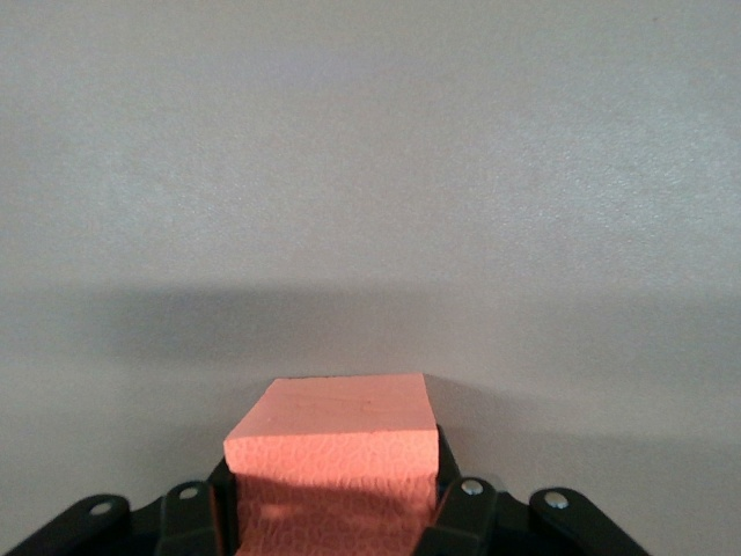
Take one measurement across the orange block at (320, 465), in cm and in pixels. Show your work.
True size ~ 5.8 cm
Opposite edges: (228, 465), (437, 465)
Apparent size = 437 - 228 = 209 px
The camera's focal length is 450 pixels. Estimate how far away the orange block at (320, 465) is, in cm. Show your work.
Depth = focal length * true size / apparent size = 450 * 5.8 / 209 = 12.5 cm
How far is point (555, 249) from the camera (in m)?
0.17
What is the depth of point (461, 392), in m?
0.18
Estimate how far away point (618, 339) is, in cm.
17.0
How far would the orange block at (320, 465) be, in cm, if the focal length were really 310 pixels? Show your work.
Depth = focal length * true size / apparent size = 310 * 5.8 / 209 = 8.6 cm
